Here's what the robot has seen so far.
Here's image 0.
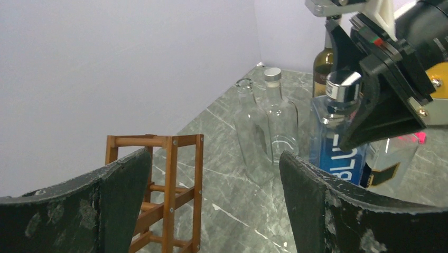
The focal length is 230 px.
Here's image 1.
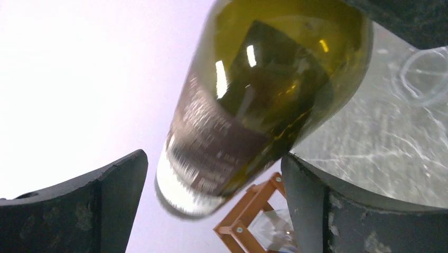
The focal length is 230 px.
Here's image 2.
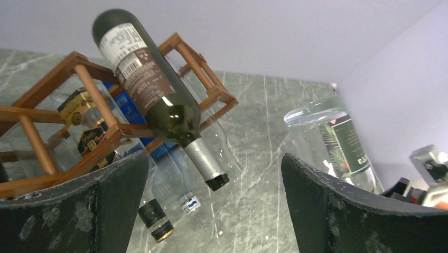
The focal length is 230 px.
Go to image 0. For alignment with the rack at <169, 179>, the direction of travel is left.
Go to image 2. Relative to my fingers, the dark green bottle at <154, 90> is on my left.
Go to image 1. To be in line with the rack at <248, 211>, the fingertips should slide 1.7 inches right.
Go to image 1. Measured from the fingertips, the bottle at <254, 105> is 2.4 inches away.
